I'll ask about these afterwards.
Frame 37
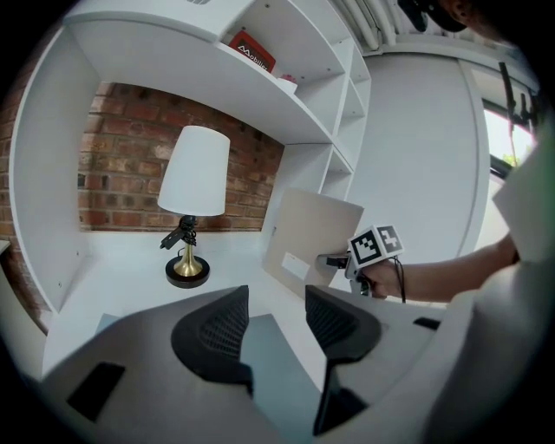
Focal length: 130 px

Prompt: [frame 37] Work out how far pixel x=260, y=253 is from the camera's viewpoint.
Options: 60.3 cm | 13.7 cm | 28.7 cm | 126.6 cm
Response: 60.3 cm

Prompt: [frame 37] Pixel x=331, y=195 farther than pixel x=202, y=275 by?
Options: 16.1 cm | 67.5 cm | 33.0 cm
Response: 33.0 cm

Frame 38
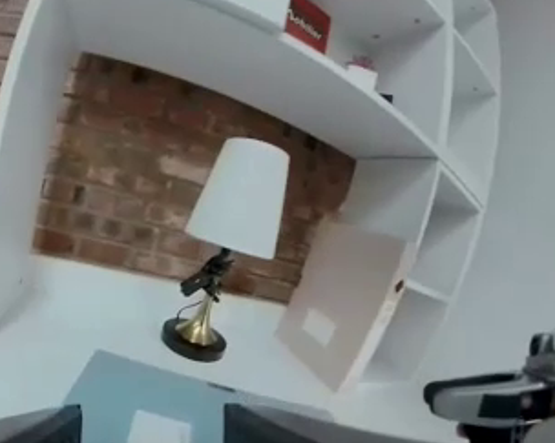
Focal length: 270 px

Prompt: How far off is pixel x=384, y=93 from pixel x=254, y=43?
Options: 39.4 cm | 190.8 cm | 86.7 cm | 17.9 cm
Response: 39.4 cm

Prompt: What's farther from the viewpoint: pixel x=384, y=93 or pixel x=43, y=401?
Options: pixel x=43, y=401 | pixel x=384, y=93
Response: pixel x=384, y=93

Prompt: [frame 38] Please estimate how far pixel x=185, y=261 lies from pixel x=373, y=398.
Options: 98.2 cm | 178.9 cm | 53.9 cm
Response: 53.9 cm

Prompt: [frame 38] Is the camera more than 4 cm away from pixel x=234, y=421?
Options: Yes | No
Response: Yes

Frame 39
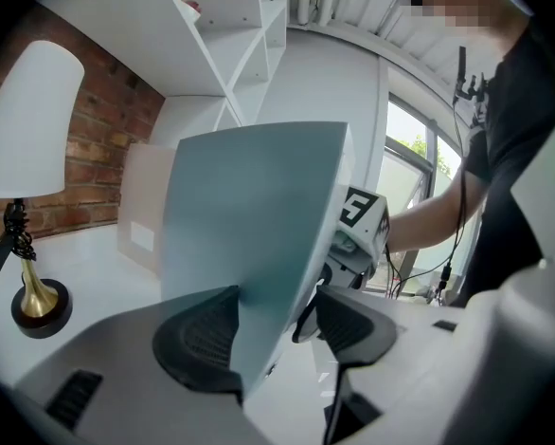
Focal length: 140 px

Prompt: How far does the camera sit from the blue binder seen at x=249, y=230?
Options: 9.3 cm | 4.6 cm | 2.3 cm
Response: 9.3 cm

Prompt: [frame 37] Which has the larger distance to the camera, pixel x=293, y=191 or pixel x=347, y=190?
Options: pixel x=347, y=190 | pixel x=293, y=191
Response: pixel x=347, y=190

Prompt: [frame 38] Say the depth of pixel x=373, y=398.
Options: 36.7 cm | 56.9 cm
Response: 56.9 cm

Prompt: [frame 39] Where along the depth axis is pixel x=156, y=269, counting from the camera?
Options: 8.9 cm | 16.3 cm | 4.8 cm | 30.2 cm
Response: 30.2 cm

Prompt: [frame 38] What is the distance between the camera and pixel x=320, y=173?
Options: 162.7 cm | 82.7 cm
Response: 82.7 cm

